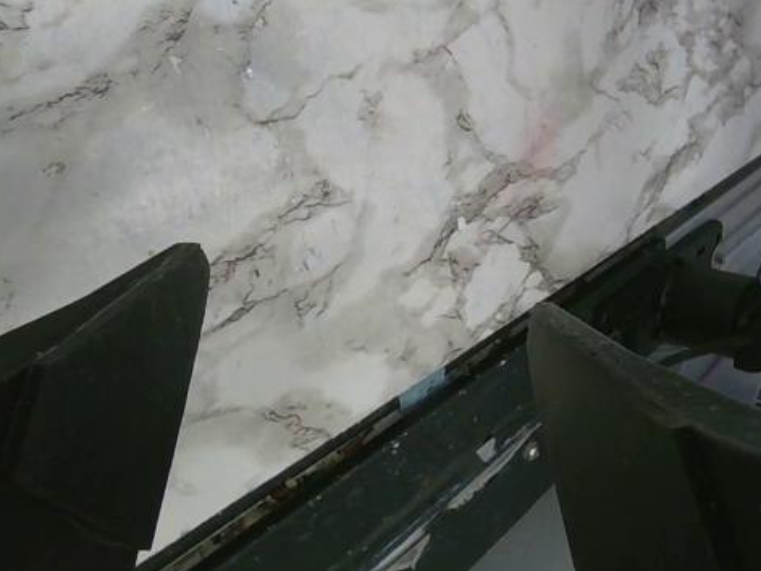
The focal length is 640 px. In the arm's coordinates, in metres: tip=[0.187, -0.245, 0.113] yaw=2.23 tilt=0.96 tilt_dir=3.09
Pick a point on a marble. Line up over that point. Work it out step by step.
Marble: at (407, 76)
Where the gripper would land: (172, 251)
Gap right in the picture ≈ 0.112 m
Gap up in the picture ≈ 0.061 m
Picture right, in the arm's axes = (cos(yaw), sin(yaw)) = (cos(2.23), sin(2.23)) = (-0.612, 0.790)
Picture up, in the arm's axes = (-sin(yaw), cos(yaw)) = (-0.790, -0.612)
Move = gap right × picture right + gap up × picture up = 0.112 × (-0.612, 0.790) + 0.061 × (-0.790, -0.612) = (-0.117, 0.051) m
New position = tip + move = (0.187, -0.245) + (-0.117, 0.051) = (0.070, -0.194) m
Length of the move = √((-0.117)² + 0.051²) = 0.128 m
Lined up already (within 0.02 m)? 0.128 ≥ 0.02, so no
